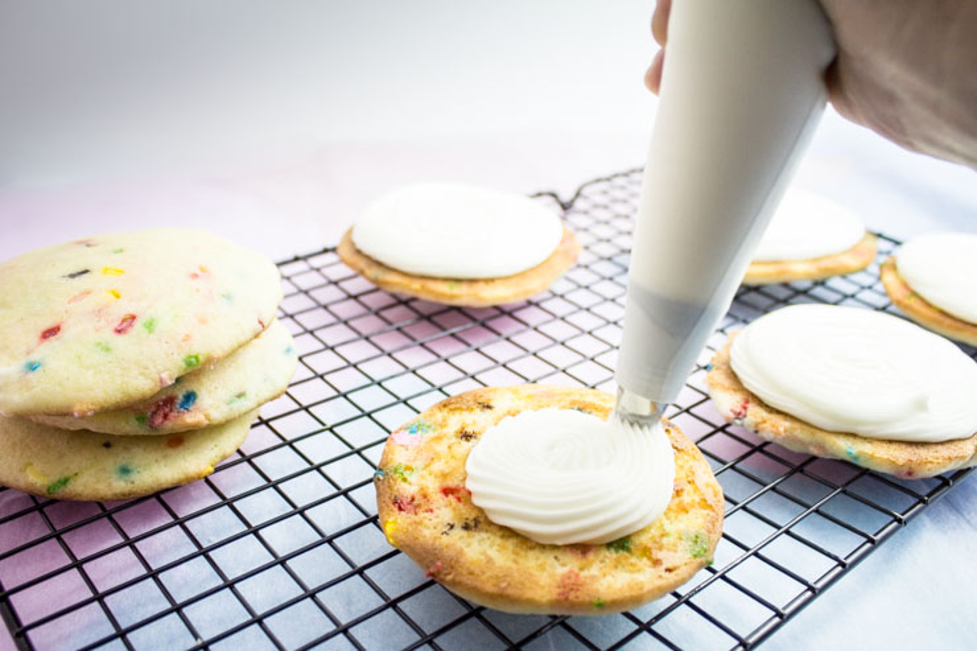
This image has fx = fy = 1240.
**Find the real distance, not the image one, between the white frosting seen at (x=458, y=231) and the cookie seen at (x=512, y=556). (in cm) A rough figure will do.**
15 cm.

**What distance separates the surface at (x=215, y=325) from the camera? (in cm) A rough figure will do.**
29 cm.

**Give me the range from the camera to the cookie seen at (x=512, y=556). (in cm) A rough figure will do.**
26 cm.

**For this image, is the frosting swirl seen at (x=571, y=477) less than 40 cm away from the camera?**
Yes.

